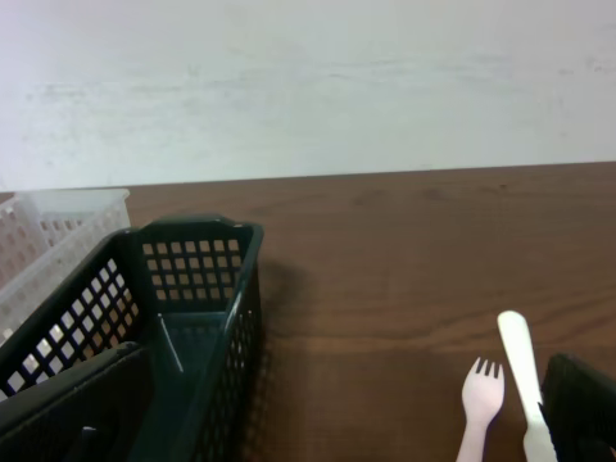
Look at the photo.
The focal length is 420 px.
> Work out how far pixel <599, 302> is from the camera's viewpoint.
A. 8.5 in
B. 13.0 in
B. 13.0 in
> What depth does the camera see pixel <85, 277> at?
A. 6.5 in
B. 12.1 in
B. 12.1 in
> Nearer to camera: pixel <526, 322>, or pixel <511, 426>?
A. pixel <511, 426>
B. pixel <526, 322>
A. pixel <511, 426>
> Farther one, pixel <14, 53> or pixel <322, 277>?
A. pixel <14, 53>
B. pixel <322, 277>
A. pixel <14, 53>
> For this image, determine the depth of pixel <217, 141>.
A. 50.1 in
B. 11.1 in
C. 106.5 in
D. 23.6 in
D. 23.6 in
